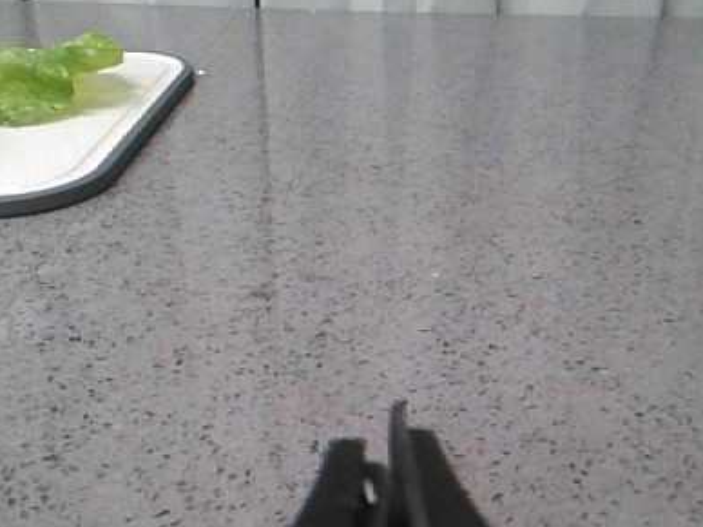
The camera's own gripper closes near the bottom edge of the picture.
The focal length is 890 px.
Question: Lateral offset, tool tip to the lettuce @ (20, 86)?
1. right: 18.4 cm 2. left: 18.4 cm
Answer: 2.

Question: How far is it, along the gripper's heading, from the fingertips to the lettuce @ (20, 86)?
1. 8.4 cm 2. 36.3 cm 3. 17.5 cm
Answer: 2.

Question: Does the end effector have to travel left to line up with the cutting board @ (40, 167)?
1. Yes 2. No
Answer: 1.

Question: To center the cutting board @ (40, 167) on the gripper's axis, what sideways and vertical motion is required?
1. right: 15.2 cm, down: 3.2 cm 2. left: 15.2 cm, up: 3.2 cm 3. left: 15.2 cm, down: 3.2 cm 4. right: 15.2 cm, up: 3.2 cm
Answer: 3.

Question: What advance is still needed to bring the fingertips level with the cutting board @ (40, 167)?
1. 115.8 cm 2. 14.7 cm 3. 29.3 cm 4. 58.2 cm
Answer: 3.

